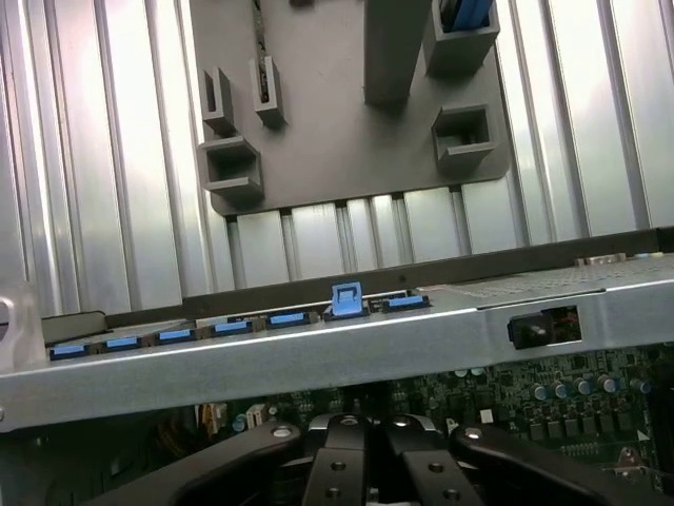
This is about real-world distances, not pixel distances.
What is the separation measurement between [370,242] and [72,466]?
0.20m

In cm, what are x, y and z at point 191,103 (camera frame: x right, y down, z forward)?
(-10.8, -11.5, 30.7)

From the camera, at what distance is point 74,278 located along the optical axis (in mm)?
304

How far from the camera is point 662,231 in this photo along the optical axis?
0.833 feet

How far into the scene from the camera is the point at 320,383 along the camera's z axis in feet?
0.39

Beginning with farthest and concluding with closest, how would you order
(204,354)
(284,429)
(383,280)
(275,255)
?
1. (275,255)
2. (383,280)
3. (204,354)
4. (284,429)

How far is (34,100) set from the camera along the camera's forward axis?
0.32m

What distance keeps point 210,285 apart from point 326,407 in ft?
0.39

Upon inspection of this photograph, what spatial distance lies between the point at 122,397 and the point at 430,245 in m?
0.21

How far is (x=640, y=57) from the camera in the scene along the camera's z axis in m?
0.28

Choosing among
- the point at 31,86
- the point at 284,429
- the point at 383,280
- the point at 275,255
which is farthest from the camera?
the point at 31,86

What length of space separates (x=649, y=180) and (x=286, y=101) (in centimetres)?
25.3

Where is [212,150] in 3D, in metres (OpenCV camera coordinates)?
(-0.077, -0.067, 0.257)

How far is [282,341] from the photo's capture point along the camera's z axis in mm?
121

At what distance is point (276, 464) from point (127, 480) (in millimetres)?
144

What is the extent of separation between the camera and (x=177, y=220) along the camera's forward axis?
30.2 cm

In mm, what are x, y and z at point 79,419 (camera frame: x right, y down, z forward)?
(-78, 49, 125)

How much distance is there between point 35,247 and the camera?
1.013 ft

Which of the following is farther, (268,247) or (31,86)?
(31,86)

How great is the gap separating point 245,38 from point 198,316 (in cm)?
20.2

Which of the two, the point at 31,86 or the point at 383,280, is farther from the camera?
the point at 31,86

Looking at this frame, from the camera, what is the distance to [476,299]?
138 millimetres
